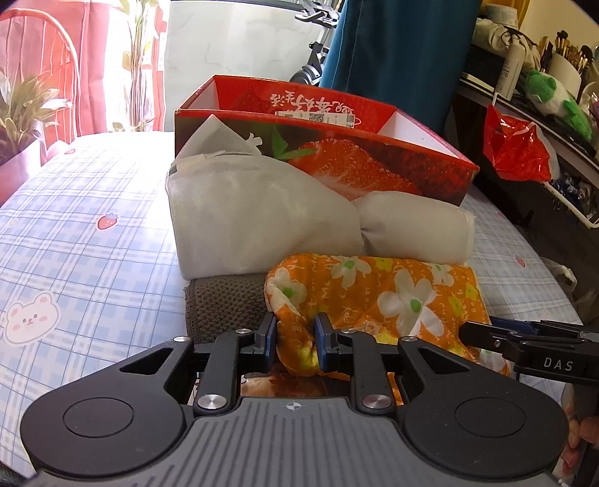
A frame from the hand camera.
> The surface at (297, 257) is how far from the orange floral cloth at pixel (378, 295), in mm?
Approximately 63 mm
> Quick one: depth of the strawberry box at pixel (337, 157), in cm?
Approximately 23.2 cm
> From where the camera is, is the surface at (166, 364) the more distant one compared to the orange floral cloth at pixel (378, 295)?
No
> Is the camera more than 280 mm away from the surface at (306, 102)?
Yes
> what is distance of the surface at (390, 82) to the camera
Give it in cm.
Approximately 48.3 cm
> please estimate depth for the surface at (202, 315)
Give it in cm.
Approximately 17.8 cm
